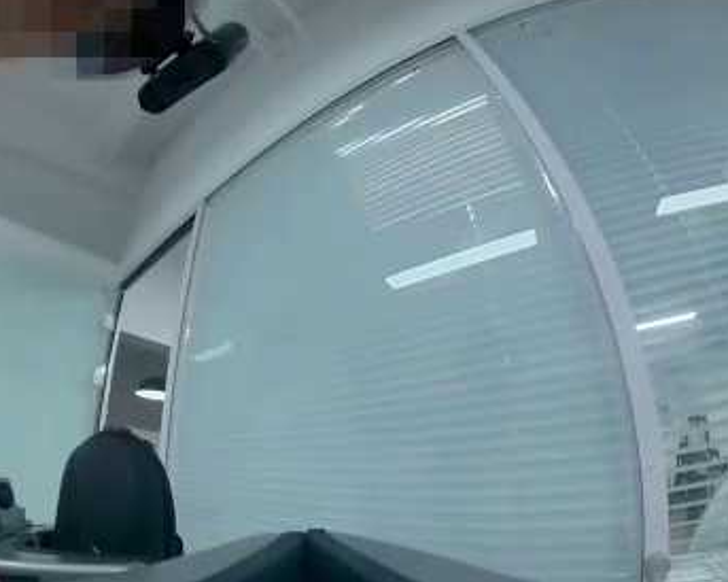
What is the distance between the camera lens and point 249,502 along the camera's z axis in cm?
55.3

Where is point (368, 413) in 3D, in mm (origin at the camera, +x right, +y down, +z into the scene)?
(12, 208, 527)

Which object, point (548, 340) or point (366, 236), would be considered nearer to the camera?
point (548, 340)

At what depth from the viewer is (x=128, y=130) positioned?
6.036ft

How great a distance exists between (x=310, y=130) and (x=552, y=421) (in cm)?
103.7

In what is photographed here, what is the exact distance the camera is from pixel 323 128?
3.293 ft

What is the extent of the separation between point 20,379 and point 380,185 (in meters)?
1.841

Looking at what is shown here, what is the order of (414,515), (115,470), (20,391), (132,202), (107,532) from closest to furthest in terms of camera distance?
(107,532), (115,470), (414,515), (20,391), (132,202)

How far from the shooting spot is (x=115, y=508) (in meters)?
0.106

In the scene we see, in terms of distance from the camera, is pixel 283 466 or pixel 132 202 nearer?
pixel 283 466

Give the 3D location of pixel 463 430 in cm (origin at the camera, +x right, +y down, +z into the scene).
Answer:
(15.3, 19.6, 44.1)

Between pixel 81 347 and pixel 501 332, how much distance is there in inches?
76.41

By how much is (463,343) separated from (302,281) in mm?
405

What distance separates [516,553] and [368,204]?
0.706 meters

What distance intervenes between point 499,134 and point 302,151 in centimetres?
59.8

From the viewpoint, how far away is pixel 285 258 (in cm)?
82.8

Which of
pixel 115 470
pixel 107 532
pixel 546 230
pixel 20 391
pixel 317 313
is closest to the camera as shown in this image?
pixel 107 532

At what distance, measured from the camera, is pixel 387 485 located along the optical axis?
449 mm

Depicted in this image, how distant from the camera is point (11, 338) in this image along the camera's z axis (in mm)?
1029

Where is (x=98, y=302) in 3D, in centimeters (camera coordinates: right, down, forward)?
(-152.9, -1.2, 149.9)

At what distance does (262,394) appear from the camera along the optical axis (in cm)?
66.9

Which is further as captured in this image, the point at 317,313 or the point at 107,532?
the point at 317,313

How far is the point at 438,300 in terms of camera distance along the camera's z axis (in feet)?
1.845
